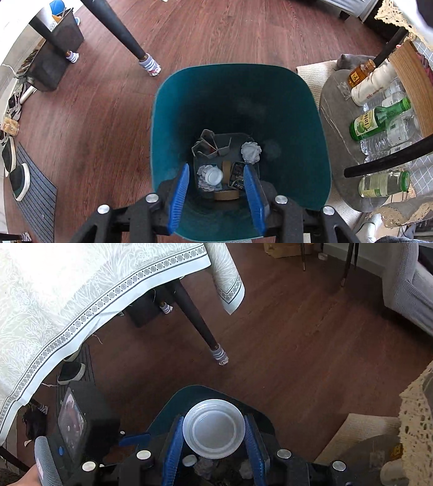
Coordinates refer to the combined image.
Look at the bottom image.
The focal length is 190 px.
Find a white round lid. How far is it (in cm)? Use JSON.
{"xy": [213, 429], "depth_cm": 12.1}
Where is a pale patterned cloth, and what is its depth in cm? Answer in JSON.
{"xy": [76, 264], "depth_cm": 21.8}
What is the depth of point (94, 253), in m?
0.230
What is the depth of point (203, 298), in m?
1.077
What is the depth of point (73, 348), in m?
0.287
